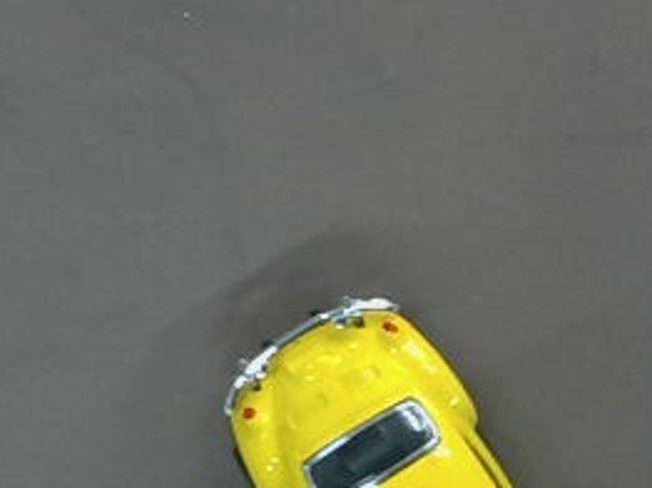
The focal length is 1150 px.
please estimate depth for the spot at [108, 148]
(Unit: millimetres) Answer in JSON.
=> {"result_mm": 233}
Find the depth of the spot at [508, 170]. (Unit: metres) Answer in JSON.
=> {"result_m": 0.248}
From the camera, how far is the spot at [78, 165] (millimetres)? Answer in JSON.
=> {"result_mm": 232}
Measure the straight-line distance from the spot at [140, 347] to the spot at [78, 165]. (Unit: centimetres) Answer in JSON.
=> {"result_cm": 4.0}
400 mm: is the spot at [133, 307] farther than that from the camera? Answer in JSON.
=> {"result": false}
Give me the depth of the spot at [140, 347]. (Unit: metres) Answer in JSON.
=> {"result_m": 0.240}
